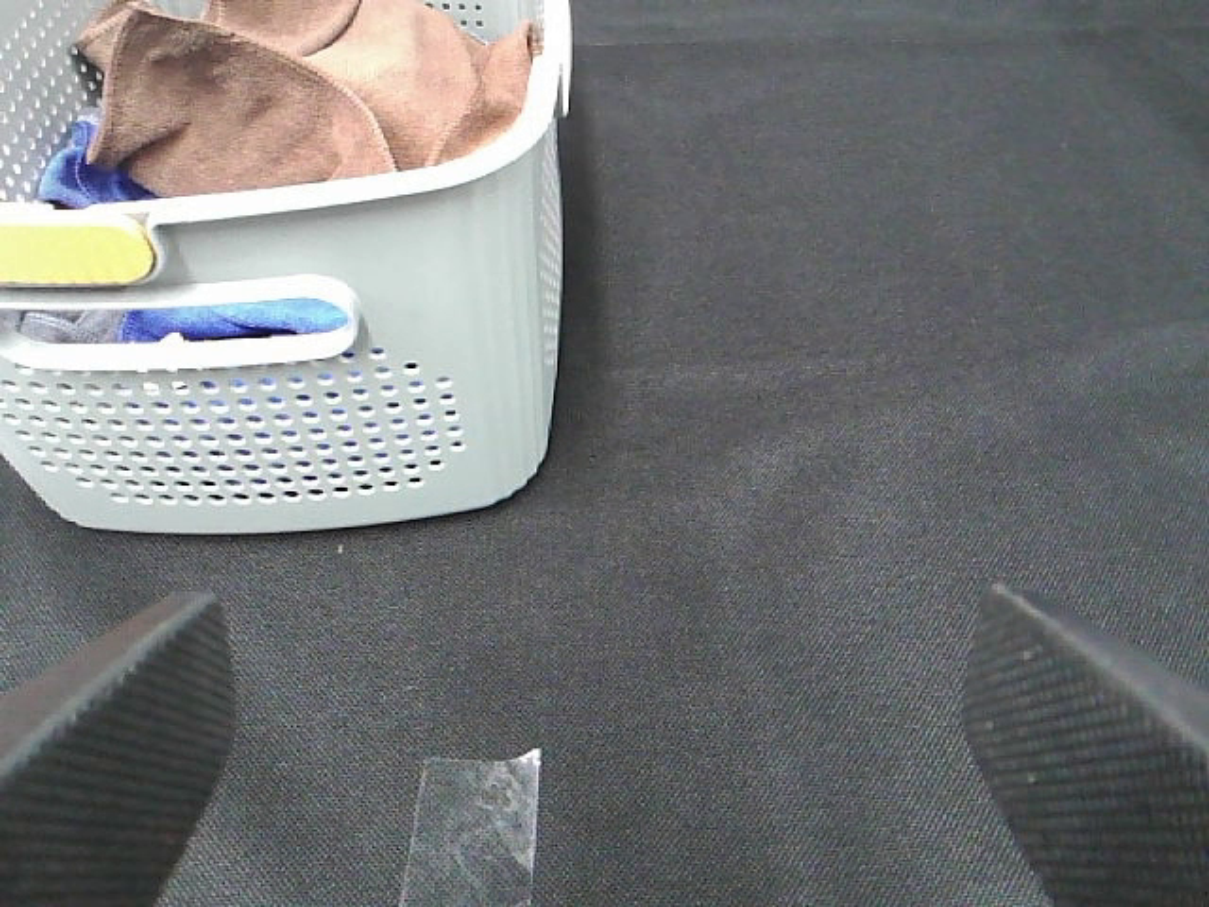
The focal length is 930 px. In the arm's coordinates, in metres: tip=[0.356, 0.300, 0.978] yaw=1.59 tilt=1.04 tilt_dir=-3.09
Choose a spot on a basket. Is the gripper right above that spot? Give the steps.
Basket: pixel (454, 320)
Where the gripper would land: below the image
Error right in the image: about -0.053 m
Error up in the image: about 0.178 m
Image right, in the arm's axes = (cos(yaw), sin(yaw)) = (cos(1.59), sin(1.59)) = (-0.019, 1.000)
Image up, in the arm's axes = (-sin(yaw), cos(yaw)) = (-1.000, -0.019)
Move = error right * image right + error up * image up = -0.053 * (-0.019, 1.000) + 0.178 * (-1.000, -0.019) = (-0.177, -0.056) m
Target = tip + move = (0.356, 0.300) + (-0.177, -0.056) = (0.179, 0.244) m
Length of the move = sqrt((-0.177)^2 + (-0.056)^2) = 0.186 m
Lined up (within 0.02 m)? 0.186 >= 0.02, so no
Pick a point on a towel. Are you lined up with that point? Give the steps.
Towel: pixel (284, 85)
Where the gripper would land: below the image
Error right in the image: about -0.155 m
Error up in the image: about 0.357 m
Image right, in the arm's axes = (cos(yaw), sin(yaw)) = (cos(1.59), sin(1.59)) = (-0.019, 1.000)
Image up, in the arm's axes = (-sin(yaw), cos(yaw)) = (-1.000, -0.019)
Move = error right * image right + error up * image up = -0.155 * (-0.019, 1.000) + 0.357 * (-1.000, -0.019) = (-0.354, -0.162) m
Target = tip + move = (0.356, 0.300) + (-0.354, -0.162) = (0.002, 0.138) m
Length of the move = sqrt((-0.354)^2 + (-0.162)^2) = 0.389 m
Lined up (within 0.02 m)? 0.389 >= 0.02, so no
